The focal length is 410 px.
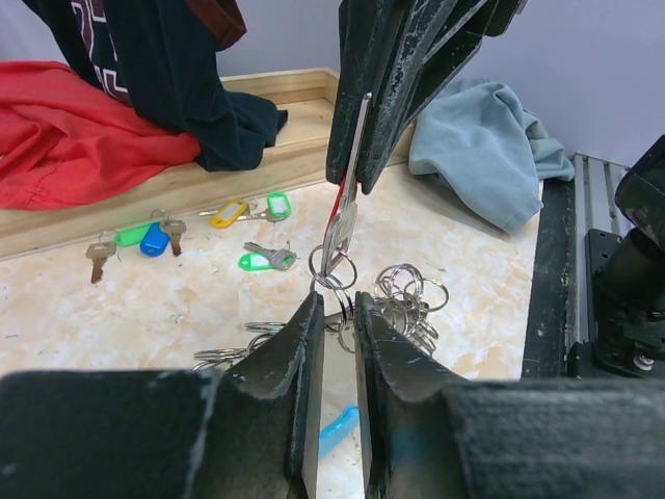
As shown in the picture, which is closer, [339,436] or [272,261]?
[339,436]

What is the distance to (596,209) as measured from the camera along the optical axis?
1.673 feet

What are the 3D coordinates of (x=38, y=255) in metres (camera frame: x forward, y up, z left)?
(0.363, -0.005, 0.270)

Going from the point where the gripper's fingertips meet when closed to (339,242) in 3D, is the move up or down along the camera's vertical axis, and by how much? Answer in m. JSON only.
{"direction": "up", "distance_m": 0.021}

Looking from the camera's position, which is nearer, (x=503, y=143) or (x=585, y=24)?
(x=503, y=143)

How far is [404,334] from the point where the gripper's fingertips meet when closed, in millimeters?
199

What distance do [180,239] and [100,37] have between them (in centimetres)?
20.1

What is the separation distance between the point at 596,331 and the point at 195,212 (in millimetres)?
396

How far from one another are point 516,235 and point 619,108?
29.2 cm

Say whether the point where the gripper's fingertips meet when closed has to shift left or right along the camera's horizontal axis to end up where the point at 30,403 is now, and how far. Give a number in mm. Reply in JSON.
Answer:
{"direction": "left", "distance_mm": 26}

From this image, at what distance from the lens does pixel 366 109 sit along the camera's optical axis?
0.348ft

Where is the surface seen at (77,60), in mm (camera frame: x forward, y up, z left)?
(457, 215, 296)

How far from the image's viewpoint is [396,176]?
0.523 metres

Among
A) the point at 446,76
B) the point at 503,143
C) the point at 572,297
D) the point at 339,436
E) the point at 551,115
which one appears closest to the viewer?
the point at 446,76

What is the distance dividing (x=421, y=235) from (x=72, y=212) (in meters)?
0.336

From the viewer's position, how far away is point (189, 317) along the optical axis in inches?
12.94

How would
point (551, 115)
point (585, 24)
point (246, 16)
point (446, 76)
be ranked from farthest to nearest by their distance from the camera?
point (246, 16) → point (551, 115) → point (585, 24) → point (446, 76)

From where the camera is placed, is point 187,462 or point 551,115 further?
point 551,115

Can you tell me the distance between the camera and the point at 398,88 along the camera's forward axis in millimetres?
104

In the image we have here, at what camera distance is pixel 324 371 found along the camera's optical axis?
11.98 inches

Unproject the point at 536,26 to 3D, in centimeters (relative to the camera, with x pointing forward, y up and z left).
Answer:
(55.3, 30.8, -27.4)

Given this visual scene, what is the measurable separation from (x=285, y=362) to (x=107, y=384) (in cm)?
5.3

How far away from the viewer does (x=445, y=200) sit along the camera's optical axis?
1.614 feet

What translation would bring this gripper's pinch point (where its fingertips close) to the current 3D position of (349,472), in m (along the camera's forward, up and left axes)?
(0.103, -0.120, -0.006)

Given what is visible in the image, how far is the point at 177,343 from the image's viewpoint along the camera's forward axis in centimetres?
31.0

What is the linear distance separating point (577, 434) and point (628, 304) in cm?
41.0

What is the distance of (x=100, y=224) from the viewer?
37.9 centimetres
